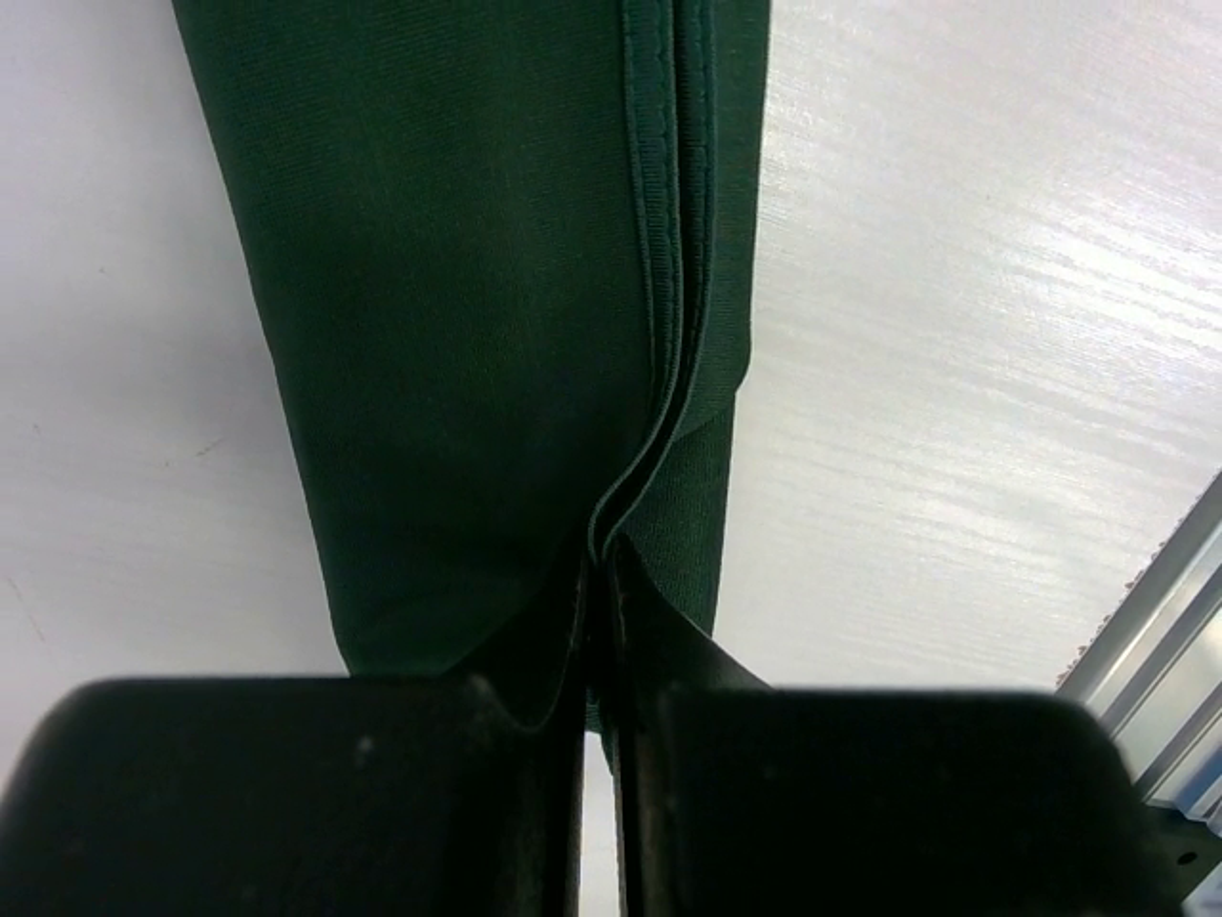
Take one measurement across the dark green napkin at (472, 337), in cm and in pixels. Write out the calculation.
Actual size: about 8.4 cm
Endpoints: (268, 337), (747, 337)
Size in pixels = 747 - 268 = 479 px
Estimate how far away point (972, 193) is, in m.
0.14
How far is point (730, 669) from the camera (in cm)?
8.4
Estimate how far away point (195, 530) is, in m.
0.15
